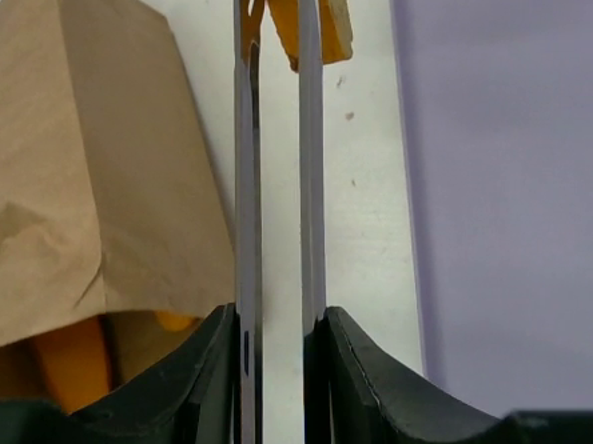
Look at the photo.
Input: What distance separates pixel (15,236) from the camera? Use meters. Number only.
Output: 0.315
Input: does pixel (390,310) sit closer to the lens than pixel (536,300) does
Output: No.
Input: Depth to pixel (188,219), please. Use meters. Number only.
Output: 0.343
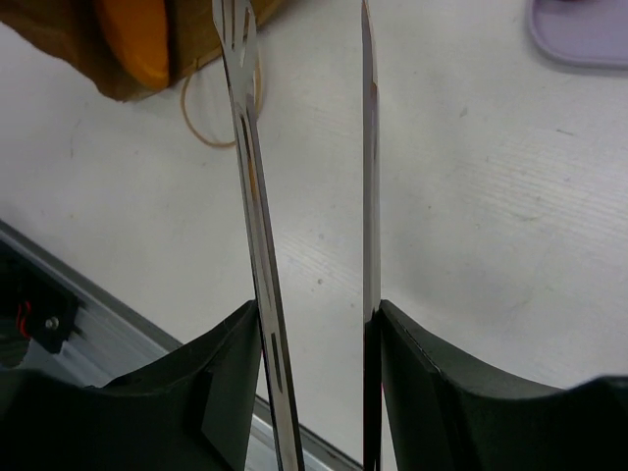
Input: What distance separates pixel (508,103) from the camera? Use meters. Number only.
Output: 0.252
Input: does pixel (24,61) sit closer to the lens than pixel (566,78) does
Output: No.
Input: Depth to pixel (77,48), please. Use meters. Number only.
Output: 0.301
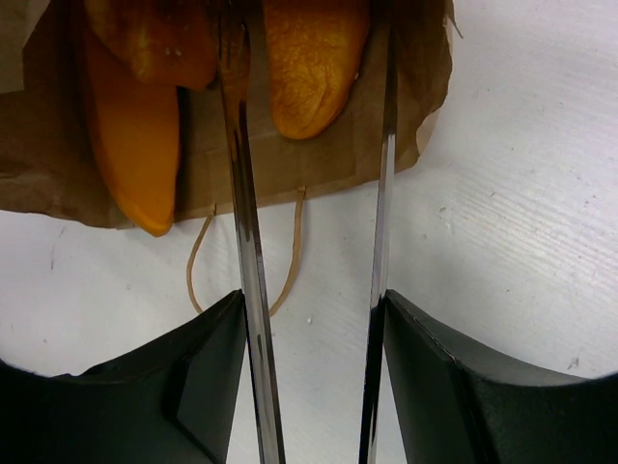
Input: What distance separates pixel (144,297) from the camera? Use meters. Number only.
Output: 0.300
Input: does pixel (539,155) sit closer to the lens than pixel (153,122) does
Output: Yes.
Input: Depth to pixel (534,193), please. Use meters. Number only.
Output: 0.199
